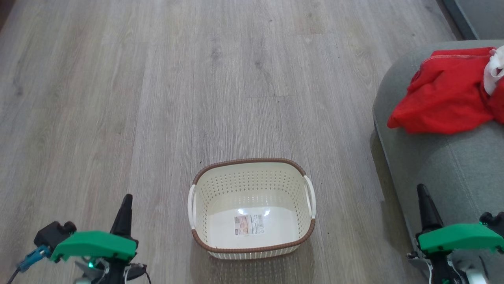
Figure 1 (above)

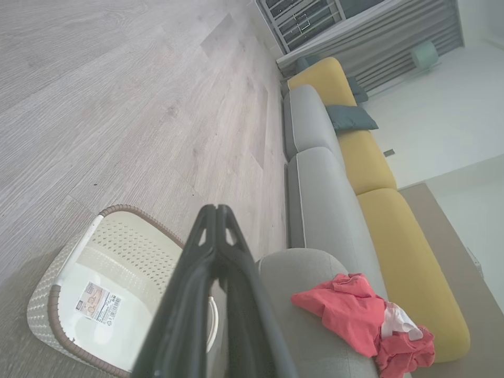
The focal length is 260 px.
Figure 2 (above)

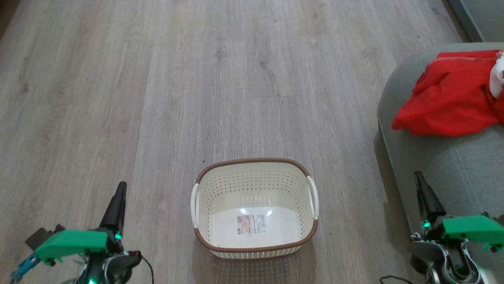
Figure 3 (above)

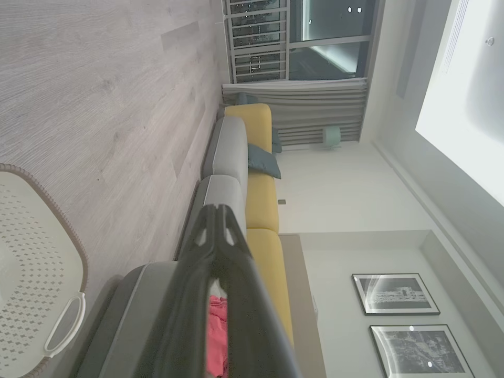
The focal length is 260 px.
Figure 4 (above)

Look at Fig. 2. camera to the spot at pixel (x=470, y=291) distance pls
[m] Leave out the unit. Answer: 1.69
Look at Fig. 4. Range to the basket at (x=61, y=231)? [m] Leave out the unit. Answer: 0.44
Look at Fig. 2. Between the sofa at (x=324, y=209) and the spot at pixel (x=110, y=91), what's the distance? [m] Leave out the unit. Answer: 1.20
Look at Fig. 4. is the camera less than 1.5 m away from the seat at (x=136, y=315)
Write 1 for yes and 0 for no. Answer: 1
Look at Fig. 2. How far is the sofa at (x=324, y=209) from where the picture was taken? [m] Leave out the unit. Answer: 1.48
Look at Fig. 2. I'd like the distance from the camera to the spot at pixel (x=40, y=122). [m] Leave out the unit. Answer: 0.48
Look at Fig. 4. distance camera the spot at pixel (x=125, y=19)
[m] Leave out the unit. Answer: 0.94
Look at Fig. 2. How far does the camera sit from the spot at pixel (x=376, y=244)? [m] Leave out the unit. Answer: 1.88
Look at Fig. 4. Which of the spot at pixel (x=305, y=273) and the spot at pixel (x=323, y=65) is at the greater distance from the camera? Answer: spot at pixel (x=323, y=65)
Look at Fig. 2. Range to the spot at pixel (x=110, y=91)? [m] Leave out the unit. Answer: 0.68
